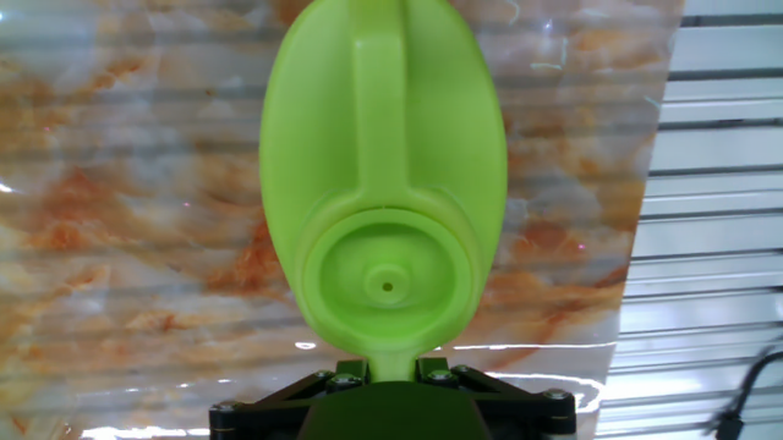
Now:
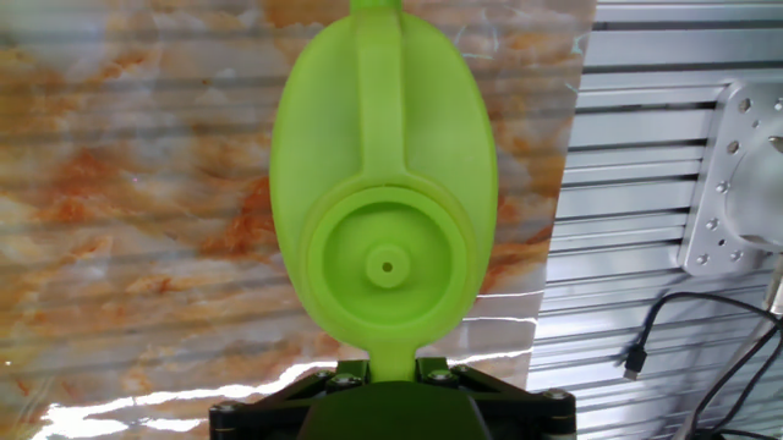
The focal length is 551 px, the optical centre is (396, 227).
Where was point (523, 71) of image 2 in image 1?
[591, 77]
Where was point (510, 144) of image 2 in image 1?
[576, 167]
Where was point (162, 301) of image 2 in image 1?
[166, 340]
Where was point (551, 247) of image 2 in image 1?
[625, 292]
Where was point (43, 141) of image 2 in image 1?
[32, 159]
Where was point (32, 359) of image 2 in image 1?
[29, 397]
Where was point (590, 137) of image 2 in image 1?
[676, 159]
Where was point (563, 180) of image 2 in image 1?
[642, 211]
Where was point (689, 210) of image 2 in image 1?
out of view
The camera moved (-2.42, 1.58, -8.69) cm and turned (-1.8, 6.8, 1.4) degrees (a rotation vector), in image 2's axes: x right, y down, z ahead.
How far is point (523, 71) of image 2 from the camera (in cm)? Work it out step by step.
Match in image 1: (591, 77)
Lens distortion: small
With the camera's turn undone = (591, 77) rotated by (1.8, -6.8, -1.4) degrees = (518, 60)
Parallax in y = 60 - 71 = -11 px
Pixels from centre = 60 - 227 = -167 px
Depth = (focal length * move down - pixels from centre * move ahead) / parallax = (551 * 1.58 - (-167) * (-8.69)) / (-11) = (870.58 - 1451.23) / (-11) = -580.65 / (-11) = 52.8 cm
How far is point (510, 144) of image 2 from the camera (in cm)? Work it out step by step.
Match in image 1: (576, 167)
Lens distortion: small
With the camera's turn undone = (576, 167) rotated by (1.8, -6.8, -1.4) degrees = (505, 148)
Parallax in x = 505 - 510 = -5 px, too small to triangulate
Depth by eye ~ 55.2 cm
